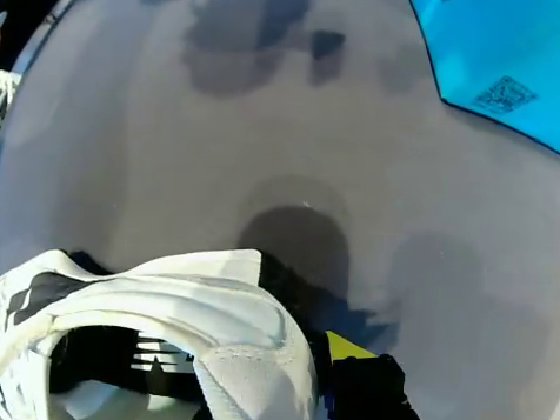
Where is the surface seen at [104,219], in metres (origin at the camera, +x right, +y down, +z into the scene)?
(-0.135, 0.002, 0.155)

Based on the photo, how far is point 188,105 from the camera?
16.0cm

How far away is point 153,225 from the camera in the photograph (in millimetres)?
152

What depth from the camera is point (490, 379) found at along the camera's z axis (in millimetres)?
122

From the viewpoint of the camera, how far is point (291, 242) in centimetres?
14.6

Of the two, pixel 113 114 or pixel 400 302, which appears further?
pixel 113 114

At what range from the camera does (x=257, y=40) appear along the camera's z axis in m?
0.16

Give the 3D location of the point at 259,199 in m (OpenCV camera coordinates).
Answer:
(-0.012, -0.006, 0.150)

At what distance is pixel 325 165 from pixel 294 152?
21 millimetres

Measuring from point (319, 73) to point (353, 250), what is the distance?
0.410 feet

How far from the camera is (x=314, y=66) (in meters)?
0.16

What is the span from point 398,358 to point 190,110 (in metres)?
0.23

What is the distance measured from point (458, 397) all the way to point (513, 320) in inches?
3.37

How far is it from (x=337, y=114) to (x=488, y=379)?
26.2cm

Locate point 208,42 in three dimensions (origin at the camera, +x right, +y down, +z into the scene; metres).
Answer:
(-0.063, -0.141, 0.167)

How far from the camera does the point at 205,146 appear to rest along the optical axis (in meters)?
0.16

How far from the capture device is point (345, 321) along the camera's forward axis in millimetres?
139

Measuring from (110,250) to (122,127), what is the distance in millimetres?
95

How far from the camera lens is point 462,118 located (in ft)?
0.49

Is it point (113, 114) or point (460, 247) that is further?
point (113, 114)
